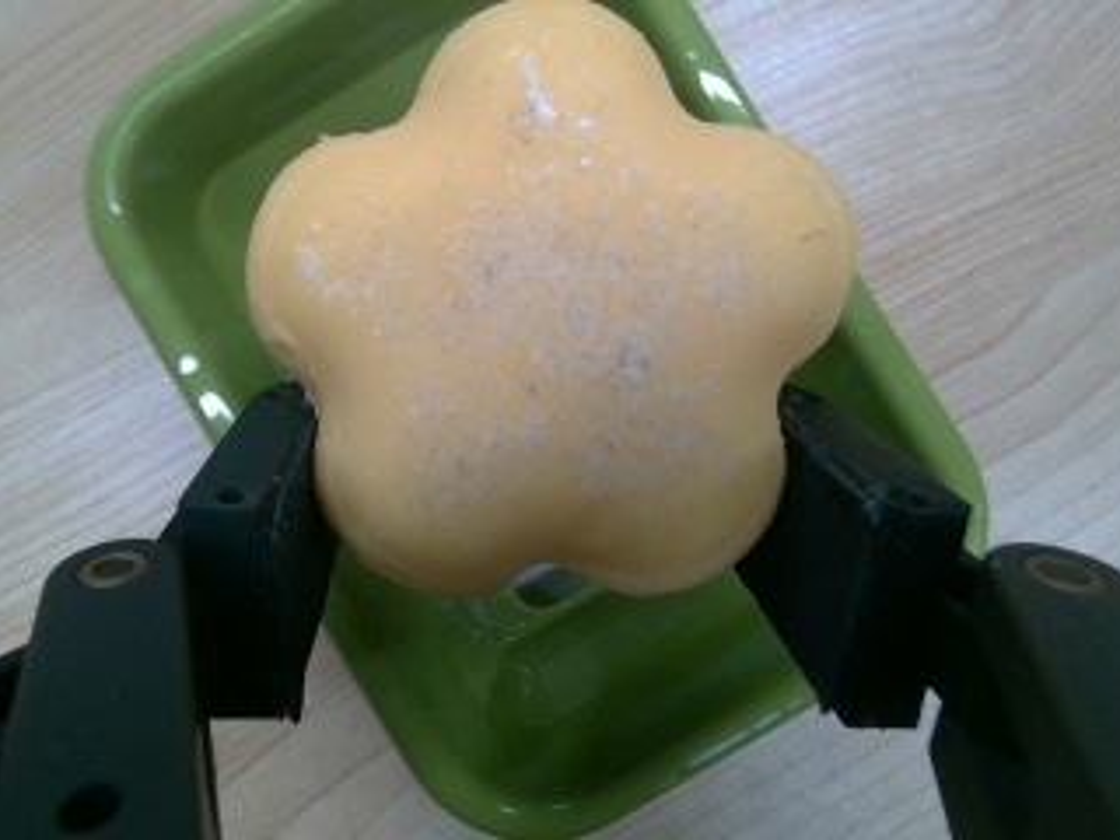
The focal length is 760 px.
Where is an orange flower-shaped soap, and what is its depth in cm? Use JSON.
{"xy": [551, 260], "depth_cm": 7.5}
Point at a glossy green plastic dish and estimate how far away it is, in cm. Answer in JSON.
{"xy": [561, 698], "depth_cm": 13.3}
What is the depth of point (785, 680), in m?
0.110
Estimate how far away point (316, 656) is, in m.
0.146
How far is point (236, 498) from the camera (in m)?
0.075
